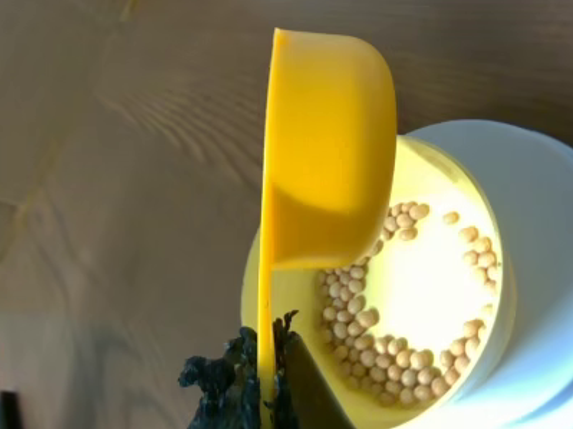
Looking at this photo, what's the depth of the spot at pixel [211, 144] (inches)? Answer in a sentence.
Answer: The spot at pixel [211, 144] appears at a camera distance of 18.0 inches.
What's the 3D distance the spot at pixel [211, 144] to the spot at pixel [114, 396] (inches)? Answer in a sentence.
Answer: The Euclidean distance from the spot at pixel [211, 144] to the spot at pixel [114, 396] measures 10.0 inches.
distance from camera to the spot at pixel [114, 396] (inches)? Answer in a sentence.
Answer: The camera sees the spot at pixel [114, 396] at a depth of 16.5 inches.
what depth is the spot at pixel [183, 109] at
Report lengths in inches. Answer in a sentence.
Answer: Seen from the camera, the spot at pixel [183, 109] lies at a depth of 20.7 inches.
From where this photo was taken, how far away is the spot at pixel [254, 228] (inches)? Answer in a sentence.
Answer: In camera coordinates, the spot at pixel [254, 228] has a depth of 14.4 inches.
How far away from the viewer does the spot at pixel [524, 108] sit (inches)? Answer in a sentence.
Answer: The estimated depth of the spot at pixel [524, 108] from the camera is 9.9 inches.
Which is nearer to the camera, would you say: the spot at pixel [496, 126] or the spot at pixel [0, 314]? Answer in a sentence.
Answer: In the comparison between the spot at pixel [496, 126] and the spot at pixel [0, 314], the closer to the camera is the spot at pixel [496, 126].
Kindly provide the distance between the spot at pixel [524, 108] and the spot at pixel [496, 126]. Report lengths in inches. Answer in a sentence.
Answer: The estimated distance from the spot at pixel [496, 126] to the spot at pixel [524, 108] is 2.0 inches.
